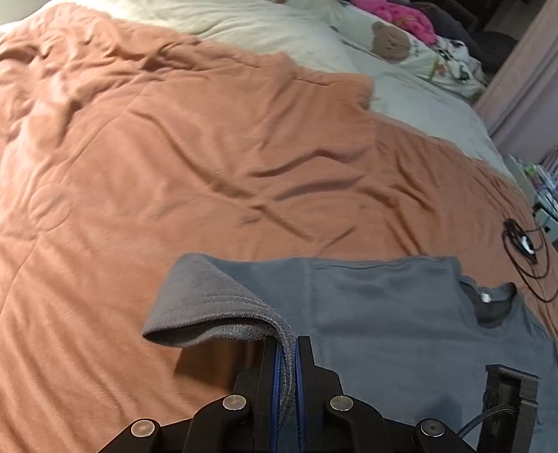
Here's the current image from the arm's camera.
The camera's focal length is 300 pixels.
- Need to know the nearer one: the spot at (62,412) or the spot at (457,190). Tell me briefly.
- The spot at (62,412) sits closer.
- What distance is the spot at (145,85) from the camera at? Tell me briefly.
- 15.0 inches from the camera.
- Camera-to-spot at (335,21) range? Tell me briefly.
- It's roughly 38.7 inches from the lens.
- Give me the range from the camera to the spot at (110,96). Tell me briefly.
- That's 13.8 inches.
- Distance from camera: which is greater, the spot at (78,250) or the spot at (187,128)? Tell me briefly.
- My answer is the spot at (187,128).
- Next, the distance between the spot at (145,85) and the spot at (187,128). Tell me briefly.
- Straight line: 5.6 inches.
